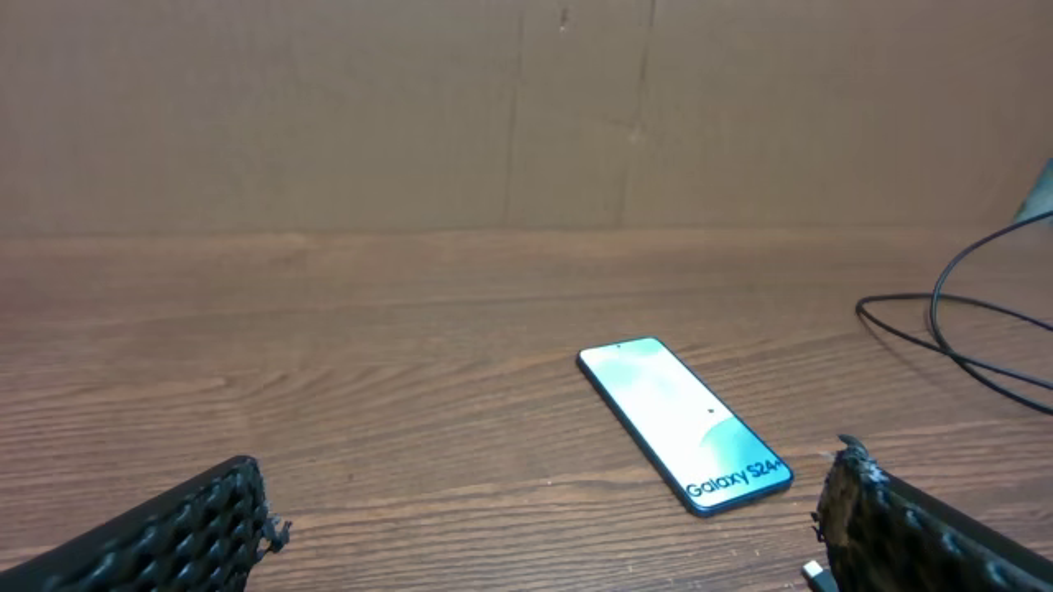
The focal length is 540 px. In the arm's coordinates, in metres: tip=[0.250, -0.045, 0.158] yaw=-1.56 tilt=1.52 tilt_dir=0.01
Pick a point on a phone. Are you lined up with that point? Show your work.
Phone: pixel (721, 469)
Where the gripper would land if it went straight down: below the picture
Offset right in the picture ≈ 0.133 m
Offset up in the picture ≈ 0.164 m
Picture right, in the arm's axes = (cos(yaw), sin(yaw)) = (cos(-1.56), sin(-1.56)) = (0.011, -1.000)
Picture up, in the arm's axes = (-sin(yaw), cos(yaw)) = (1.000, 0.011)
Move = offset right · picture right + offset up · picture up = 0.133 · (0.011, -1.000) + 0.164 · (1.000, 0.011) = (0.165, -0.131) m
Target = tip + move = (0.250, -0.045) + (0.165, -0.131) = (0.415, -0.176) m
Distance to move = √(0.165² + (-0.131)²) = 0.211 m
Lined up (within 0.02 m)? 0.211 ≥ 0.02, so no
